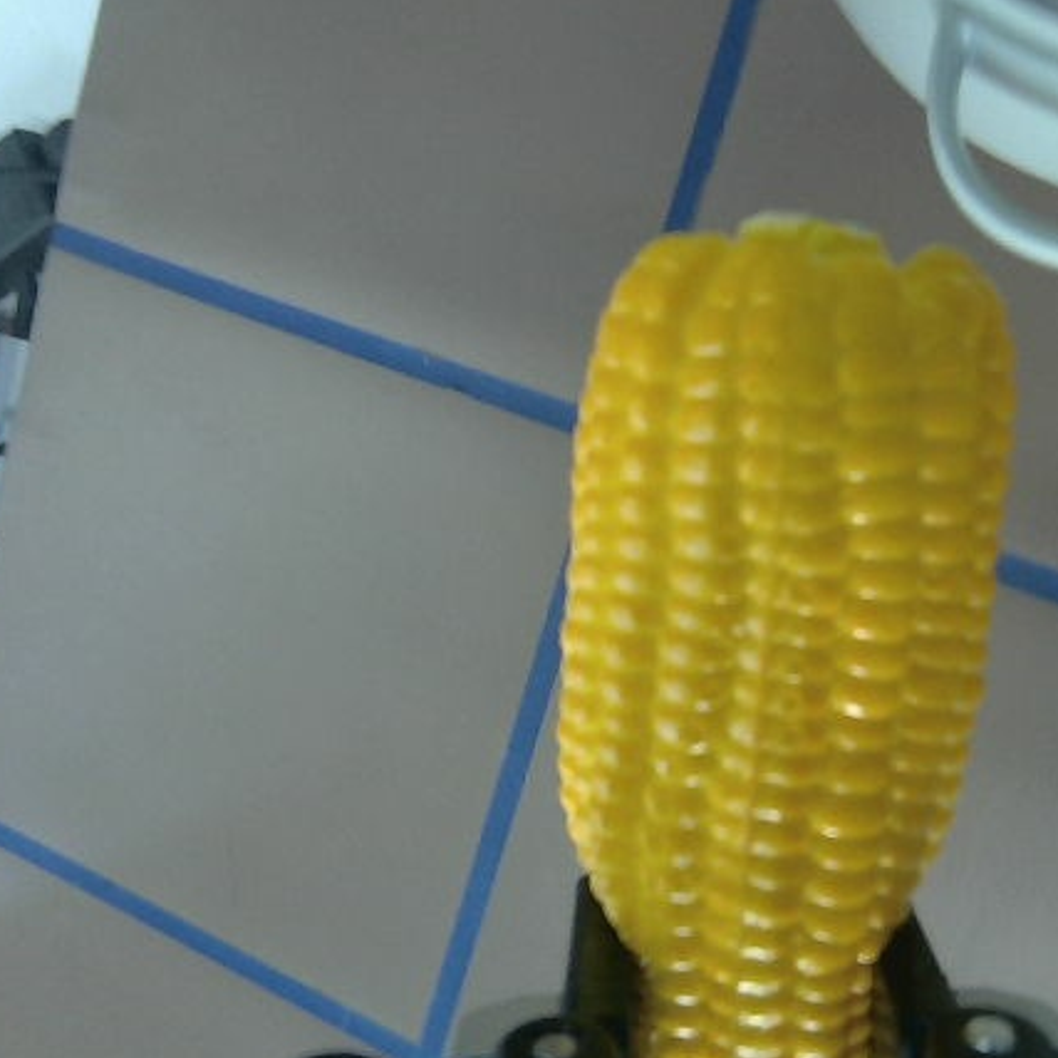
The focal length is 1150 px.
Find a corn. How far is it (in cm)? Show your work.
Position in the image: (796, 417)
Endpoints: (567, 653), (978, 699)
Apparent span = √((978 - 567)² + (699 - 653)²) = 414 px
Actual span ≈ 5.0 cm
Depth = focal length × actual span / apparent span = 1150 × 5.0 / 414 = 13.9 cm
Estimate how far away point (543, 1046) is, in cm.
11.2
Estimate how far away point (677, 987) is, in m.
0.140
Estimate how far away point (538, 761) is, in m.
0.383
